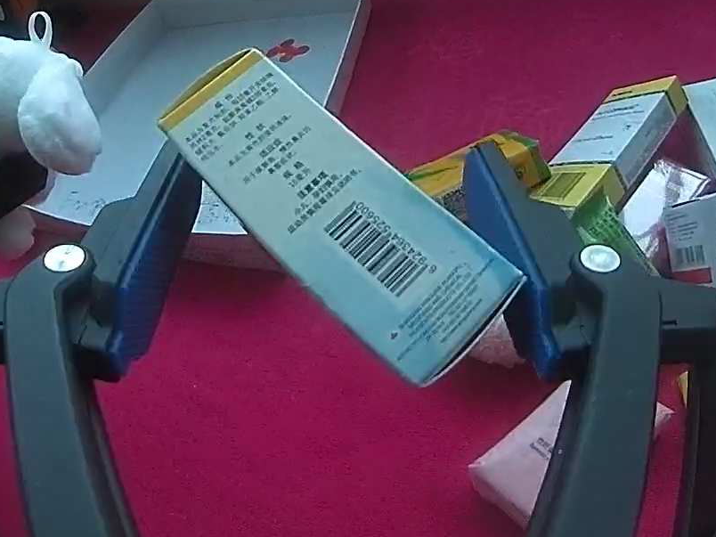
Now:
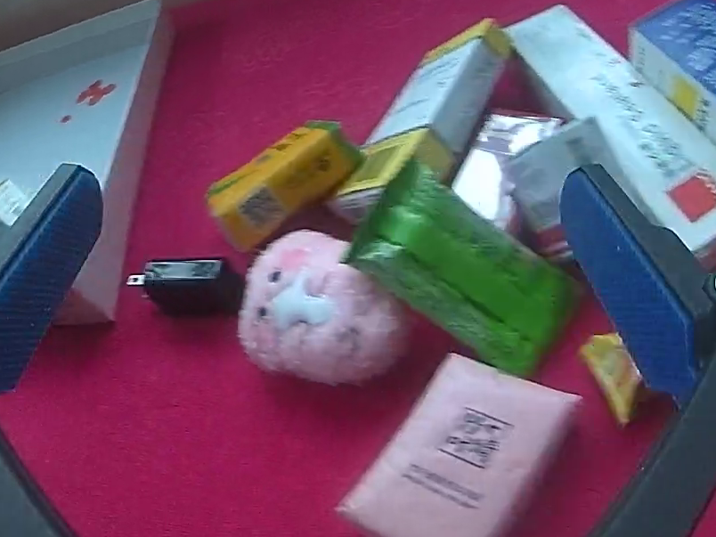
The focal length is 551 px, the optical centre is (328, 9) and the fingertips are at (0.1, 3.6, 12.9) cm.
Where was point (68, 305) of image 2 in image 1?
[244, 252]
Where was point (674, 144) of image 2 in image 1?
out of view
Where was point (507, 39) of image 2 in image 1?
[684, 97]
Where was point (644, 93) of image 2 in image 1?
out of view
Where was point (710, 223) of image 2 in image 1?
out of view
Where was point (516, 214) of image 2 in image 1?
[662, 250]
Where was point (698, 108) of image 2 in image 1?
out of view
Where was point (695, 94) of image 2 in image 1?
out of view
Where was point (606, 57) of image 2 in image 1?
out of view
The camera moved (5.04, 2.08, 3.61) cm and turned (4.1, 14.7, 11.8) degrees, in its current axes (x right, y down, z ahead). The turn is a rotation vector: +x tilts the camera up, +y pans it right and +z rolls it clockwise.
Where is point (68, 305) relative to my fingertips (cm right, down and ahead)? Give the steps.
Match in image 1: (244, 252)
Lens distortion: too large to triangulate
Depth by eye ≈ 23.4 cm
Right of the camera ≈ -13.6 cm
Down from the camera ≈ 15.5 cm
From the fingertips = (right, down, depth) − fingertips = (-13.6, 15.5, 23.4) − (0.1, 3.6, 12.9) = (-13.7, 11.9, 10.5) cm
Between the fingers? no
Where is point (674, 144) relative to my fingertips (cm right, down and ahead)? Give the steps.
Match in image 1: out of view, so can't triangulate
Depth by eye ≈ 19.6 cm
Right of the camera ≈ 14.8 cm
Down from the camera ≈ 5.8 cm
From the fingertips = (right, down, depth) − fingertips = (14.8, 5.8, 19.6) − (0.1, 3.6, 12.9) = (14.7, 2.2, 6.7) cm
Between the fingers? no
